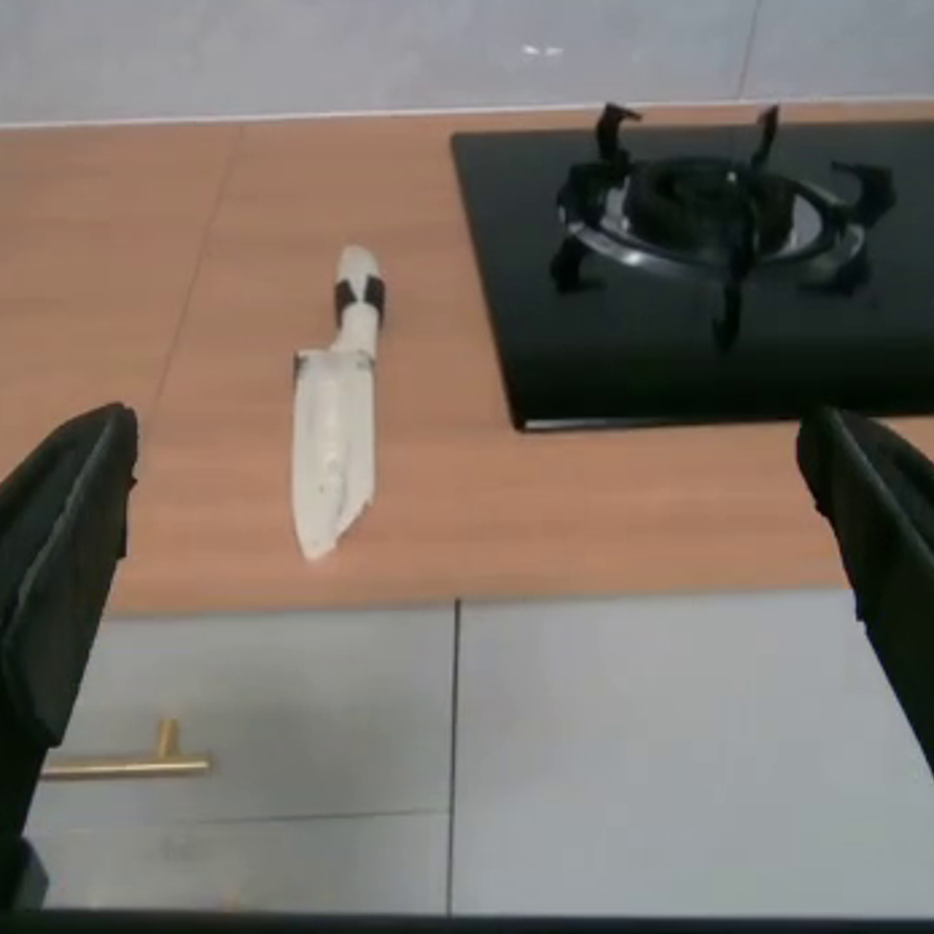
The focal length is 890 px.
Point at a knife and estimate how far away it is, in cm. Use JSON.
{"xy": [332, 437], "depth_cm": 43.4}
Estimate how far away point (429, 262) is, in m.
0.57
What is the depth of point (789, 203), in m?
0.61
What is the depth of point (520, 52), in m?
0.84
